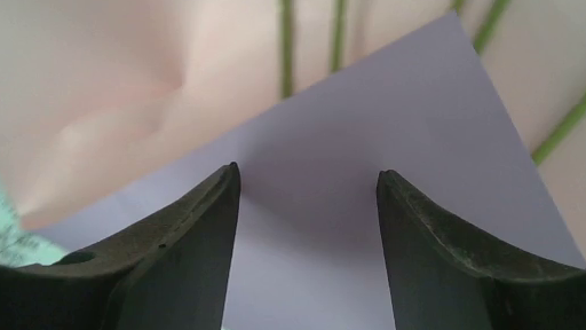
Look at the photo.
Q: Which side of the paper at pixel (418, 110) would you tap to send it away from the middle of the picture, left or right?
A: left
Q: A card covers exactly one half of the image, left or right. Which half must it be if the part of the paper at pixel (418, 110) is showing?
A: left
